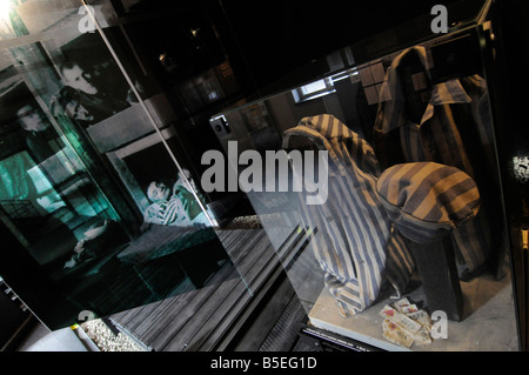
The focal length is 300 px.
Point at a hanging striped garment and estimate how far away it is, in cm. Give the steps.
Location: (439, 142)
Endpoints: (401, 53), (488, 255)
Apparent span = sqrt((488 - 401)**2 + (255 - 53)**2) = 220 px
True span ~ 61.5 cm
Depth = focal length * true span / apparent span = 300 * 61.5 / 220 = 83.9 cm
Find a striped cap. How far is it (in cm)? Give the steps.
Location: (427, 199)
Endpoints: (377, 192), (479, 205)
Apparent span = sqrt((479 - 377)**2 + (205 - 192)**2) = 103 px
True span ~ 28.2 cm
Depth = focal length * true span / apparent span = 300 * 28.2 / 103 = 82.1 cm
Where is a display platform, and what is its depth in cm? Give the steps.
Location: (461, 336)
Endpoints: (310, 322), (515, 315)
Apparent span = sqrt((515 - 310)**2 + (322 - 315)**2) = 205 px
True span ~ 65.5 cm
Depth = focal length * true span / apparent span = 300 * 65.5 / 205 = 95.9 cm
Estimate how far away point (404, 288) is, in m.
1.10
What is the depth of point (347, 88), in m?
0.87
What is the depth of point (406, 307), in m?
1.09
